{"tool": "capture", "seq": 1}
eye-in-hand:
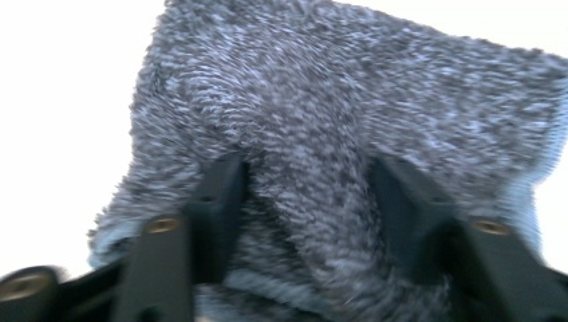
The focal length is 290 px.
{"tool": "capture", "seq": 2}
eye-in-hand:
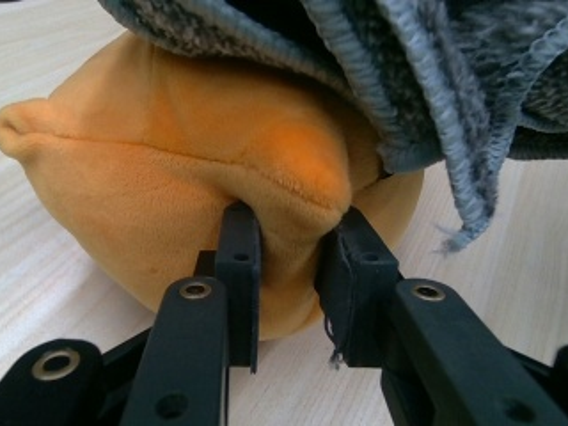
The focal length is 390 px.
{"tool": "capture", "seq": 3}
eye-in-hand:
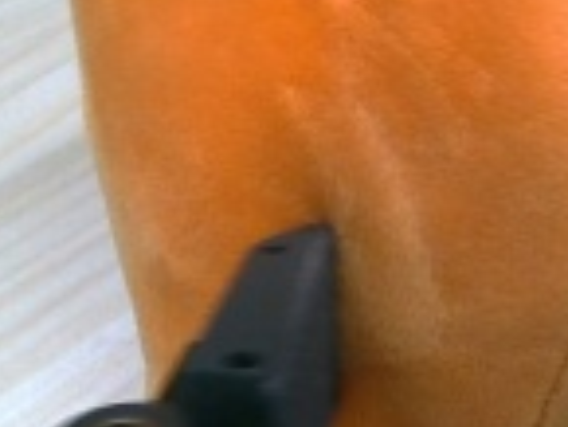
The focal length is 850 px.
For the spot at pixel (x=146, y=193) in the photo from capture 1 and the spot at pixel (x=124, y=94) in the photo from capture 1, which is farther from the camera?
Of the pair the spot at pixel (x=146, y=193) in the photo from capture 1 and the spot at pixel (x=124, y=94) in the photo from capture 1, the one farther out is the spot at pixel (x=124, y=94) in the photo from capture 1.
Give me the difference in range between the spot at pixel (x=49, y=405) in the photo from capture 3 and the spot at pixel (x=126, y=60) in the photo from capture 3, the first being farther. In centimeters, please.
Along the depth axis, the spot at pixel (x=49, y=405) in the photo from capture 3 lies beyond the spot at pixel (x=126, y=60) in the photo from capture 3 by 6.6 cm.
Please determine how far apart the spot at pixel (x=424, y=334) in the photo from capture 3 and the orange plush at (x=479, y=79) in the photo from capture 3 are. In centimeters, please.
The distance of the spot at pixel (x=424, y=334) in the photo from capture 3 from the orange plush at (x=479, y=79) in the photo from capture 3 is about 2.8 cm.
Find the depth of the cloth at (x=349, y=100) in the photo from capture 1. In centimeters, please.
The cloth at (x=349, y=100) in the photo from capture 1 sits 11.6 cm from the camera.
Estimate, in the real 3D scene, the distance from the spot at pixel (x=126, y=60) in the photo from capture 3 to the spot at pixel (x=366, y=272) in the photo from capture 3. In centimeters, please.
The vector from the spot at pixel (x=126, y=60) in the photo from capture 3 to the spot at pixel (x=366, y=272) in the photo from capture 3 has a length of 3.7 cm.
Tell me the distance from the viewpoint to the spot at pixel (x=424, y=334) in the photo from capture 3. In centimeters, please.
Relative to the camera, the spot at pixel (x=424, y=334) in the photo from capture 3 sits at a depth of 9.1 cm.
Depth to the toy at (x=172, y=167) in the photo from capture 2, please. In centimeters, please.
The camera is separated from the toy at (x=172, y=167) in the photo from capture 2 by 9.3 cm.
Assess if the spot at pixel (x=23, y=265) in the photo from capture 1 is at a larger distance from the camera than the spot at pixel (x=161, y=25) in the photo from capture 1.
nope
